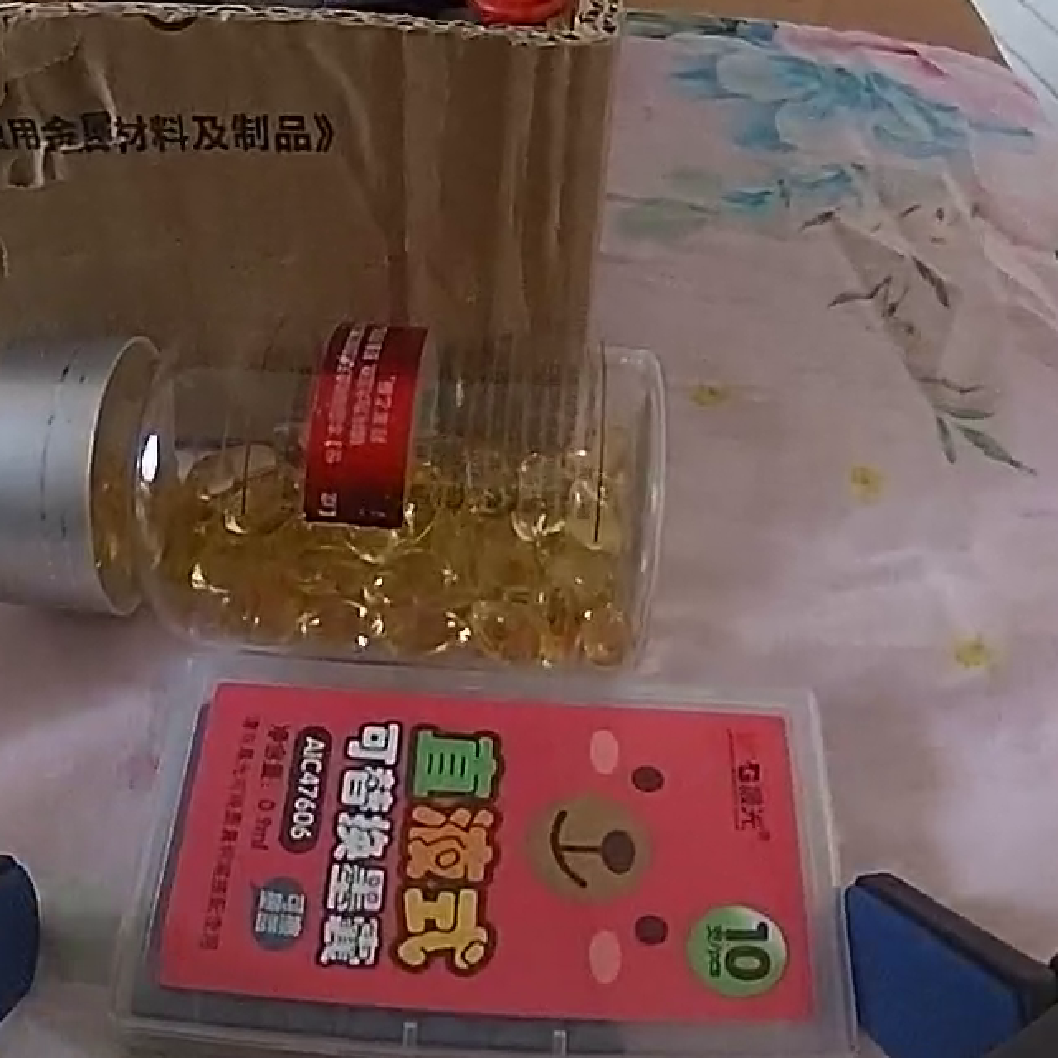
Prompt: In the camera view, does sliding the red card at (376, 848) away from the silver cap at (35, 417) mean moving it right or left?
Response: right

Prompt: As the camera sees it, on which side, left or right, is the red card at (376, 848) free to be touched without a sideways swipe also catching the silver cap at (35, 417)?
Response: right

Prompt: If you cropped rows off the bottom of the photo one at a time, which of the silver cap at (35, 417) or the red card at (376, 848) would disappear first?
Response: the red card

